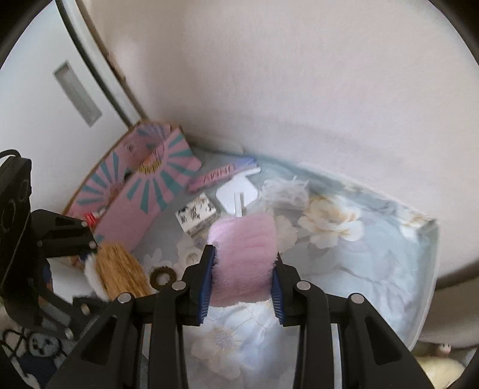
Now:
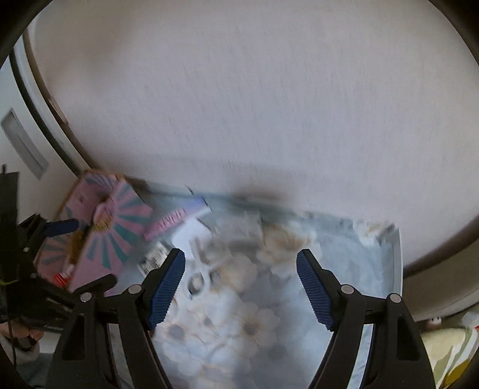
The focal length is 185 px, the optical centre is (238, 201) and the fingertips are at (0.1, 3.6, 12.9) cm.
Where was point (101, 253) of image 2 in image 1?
[141, 195]
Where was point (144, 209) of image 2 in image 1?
[193, 162]
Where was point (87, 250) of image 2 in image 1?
[127, 190]
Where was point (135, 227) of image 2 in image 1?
[181, 177]
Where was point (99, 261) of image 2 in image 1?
[137, 203]
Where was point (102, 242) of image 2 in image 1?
[144, 184]
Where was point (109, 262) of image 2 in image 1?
[147, 206]
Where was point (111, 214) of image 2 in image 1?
[159, 159]
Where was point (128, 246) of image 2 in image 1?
[170, 194]
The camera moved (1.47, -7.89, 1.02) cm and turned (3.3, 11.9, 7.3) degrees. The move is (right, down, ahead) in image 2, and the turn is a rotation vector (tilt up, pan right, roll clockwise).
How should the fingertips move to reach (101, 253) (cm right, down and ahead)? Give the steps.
Same point in image 1: (141, 195)
Lens distortion: too large to triangulate
Depth by eye ≈ 24.1 cm
Right of the camera ≈ -23.1 cm
Down from the camera ≈ 8.9 cm
From the fingertips = (right, down, depth) - fingertips = (-23.1, 8.9, 24.1) - (0.1, 3.6, 12.9) = (-23.2, 5.3, 11.2) cm
Between the fingers? no
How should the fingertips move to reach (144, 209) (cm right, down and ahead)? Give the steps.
Same point in image 1: (193, 162)
Lens distortion: too large to triangulate
Depth by eye ≈ 31.3 cm
Right of the camera ≈ -17.5 cm
Down from the camera ≈ 1.6 cm
From the fingertips = (right, down, depth) - fingertips = (-17.5, 1.6, 31.3) - (0.1, 3.6, 12.9) = (-17.6, -2.0, 18.4) cm
Between the fingers? no
